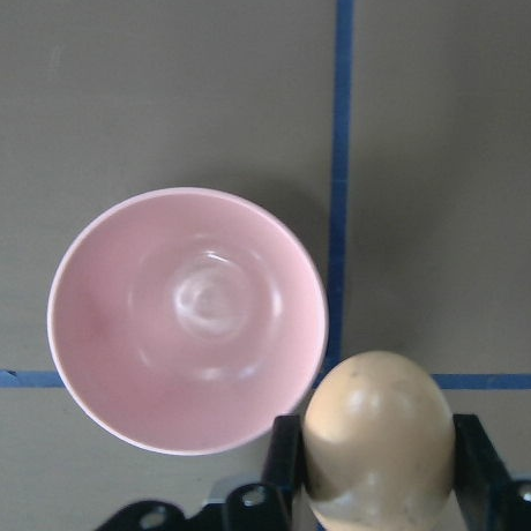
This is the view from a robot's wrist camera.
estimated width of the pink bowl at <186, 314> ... 5.1 inches
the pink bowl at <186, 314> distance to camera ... 11.8 inches
